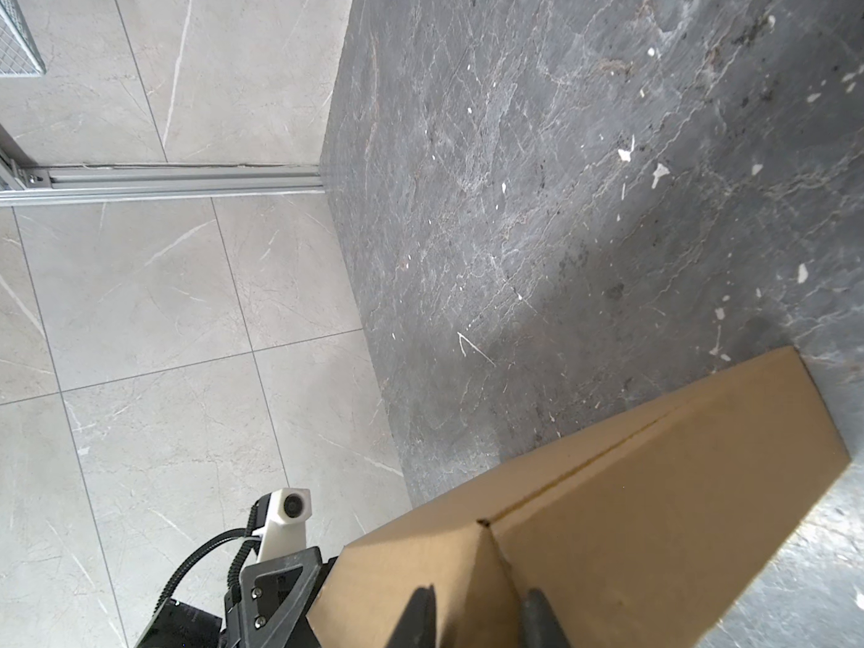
fingertip-to-cardboard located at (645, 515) distance: 2.0 inches
